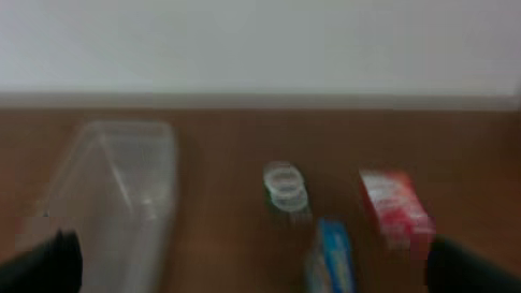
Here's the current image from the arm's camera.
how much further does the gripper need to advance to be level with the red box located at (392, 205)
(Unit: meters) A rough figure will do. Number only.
0.33

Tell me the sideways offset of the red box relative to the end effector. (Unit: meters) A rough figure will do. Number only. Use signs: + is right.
0.19

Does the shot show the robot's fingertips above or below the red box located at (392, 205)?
below

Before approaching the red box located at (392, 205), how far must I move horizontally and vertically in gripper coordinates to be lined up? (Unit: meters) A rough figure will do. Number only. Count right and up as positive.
(0.19, -0.22)

